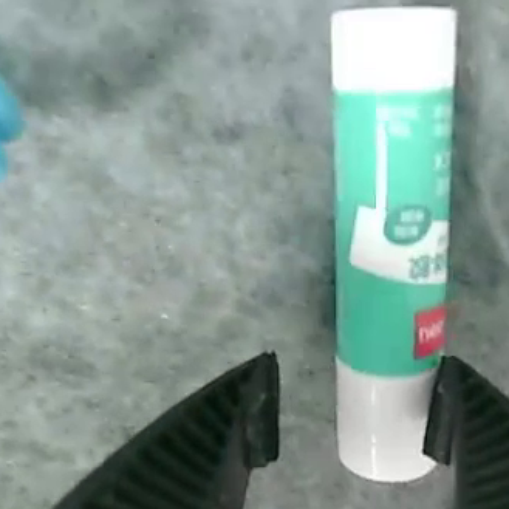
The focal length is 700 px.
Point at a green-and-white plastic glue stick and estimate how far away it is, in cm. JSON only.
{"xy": [396, 208], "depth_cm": 11.9}
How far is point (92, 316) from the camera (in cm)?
13.7
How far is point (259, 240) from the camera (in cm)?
13.5
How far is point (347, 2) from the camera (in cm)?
12.4
